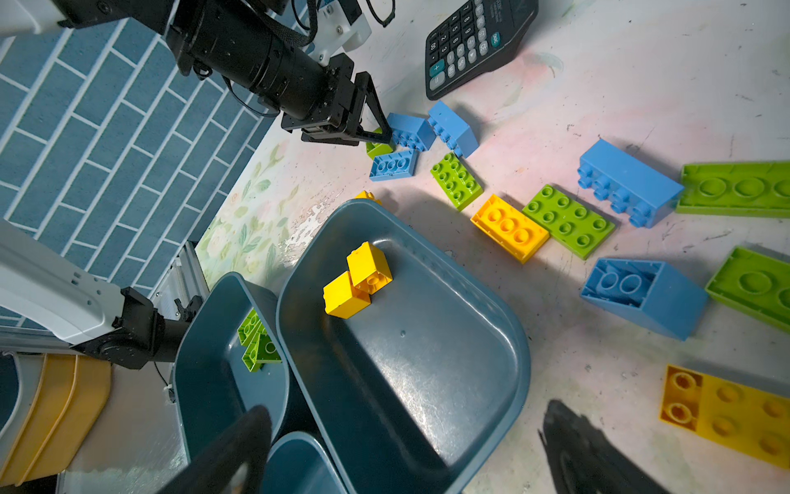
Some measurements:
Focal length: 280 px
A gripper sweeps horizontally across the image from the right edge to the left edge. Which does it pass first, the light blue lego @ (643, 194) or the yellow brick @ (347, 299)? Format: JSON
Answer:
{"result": "the light blue lego"}
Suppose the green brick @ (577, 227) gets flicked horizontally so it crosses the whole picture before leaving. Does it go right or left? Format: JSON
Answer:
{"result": "left"}
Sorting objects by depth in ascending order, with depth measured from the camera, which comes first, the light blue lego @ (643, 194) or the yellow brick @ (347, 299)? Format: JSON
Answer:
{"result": "the light blue lego"}
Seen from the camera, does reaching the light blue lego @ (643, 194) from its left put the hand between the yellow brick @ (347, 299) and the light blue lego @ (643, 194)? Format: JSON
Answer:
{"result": "yes"}
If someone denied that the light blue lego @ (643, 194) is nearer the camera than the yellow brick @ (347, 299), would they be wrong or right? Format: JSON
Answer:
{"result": "wrong"}
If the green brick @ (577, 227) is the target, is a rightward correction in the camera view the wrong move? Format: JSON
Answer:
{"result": "no"}
